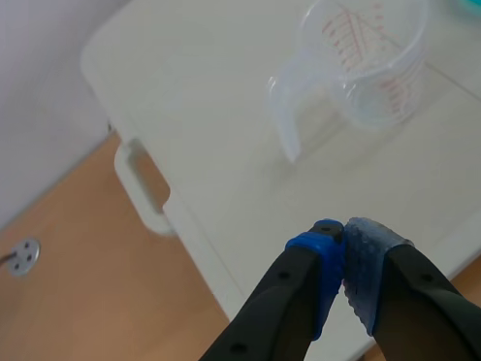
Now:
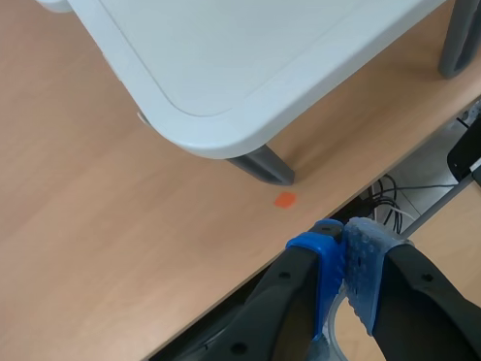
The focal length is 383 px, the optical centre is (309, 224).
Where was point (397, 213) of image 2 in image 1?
hidden
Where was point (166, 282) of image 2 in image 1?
out of view
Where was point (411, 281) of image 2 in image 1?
on the gripper
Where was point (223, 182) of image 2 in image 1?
out of view
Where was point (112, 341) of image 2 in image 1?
out of view
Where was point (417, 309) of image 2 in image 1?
on the gripper
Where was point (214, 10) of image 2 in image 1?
hidden
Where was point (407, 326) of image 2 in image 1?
on the gripper
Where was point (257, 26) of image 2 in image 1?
hidden
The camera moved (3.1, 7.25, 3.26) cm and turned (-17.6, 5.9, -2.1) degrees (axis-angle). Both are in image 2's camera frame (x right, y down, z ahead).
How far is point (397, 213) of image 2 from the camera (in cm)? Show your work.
Same point in image 1: hidden, so can't triangulate
Depth ≈ 96.8 cm
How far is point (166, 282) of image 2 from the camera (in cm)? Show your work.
Same point in image 1: out of view, so can't triangulate
Depth ≈ 49.9 cm
